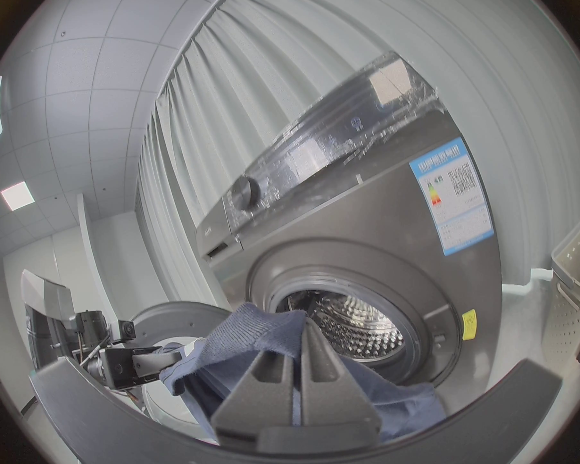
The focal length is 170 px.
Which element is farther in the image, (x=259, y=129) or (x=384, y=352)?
(x=259, y=129)

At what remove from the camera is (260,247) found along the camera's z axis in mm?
300

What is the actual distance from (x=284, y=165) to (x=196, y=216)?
1.254m

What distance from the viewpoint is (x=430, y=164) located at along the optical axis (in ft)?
0.426

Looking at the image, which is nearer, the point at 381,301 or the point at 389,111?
the point at 389,111

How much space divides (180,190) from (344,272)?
1.538 metres

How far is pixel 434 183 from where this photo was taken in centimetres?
13.3

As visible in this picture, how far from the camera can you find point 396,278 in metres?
0.189

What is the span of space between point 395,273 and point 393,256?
0.082ft

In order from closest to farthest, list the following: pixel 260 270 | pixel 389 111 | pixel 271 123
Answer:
1. pixel 389 111
2. pixel 260 270
3. pixel 271 123

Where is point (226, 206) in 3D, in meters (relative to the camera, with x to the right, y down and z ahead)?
(-0.131, -0.051, 0.327)

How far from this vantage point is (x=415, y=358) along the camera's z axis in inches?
7.48

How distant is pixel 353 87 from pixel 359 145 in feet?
0.249

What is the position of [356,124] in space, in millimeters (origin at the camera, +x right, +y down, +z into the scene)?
(72, -117, 154)

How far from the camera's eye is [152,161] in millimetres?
1459

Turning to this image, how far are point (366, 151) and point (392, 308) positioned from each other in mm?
211

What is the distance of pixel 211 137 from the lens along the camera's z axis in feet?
3.267

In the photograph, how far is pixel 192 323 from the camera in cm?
32.9

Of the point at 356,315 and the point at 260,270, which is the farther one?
the point at 356,315

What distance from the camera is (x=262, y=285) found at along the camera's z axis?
13.87 inches

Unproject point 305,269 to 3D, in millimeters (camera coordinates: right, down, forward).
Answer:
(26, 63, 273)

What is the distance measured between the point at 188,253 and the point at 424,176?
155.8 cm

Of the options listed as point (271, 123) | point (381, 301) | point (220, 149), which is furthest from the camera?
point (220, 149)
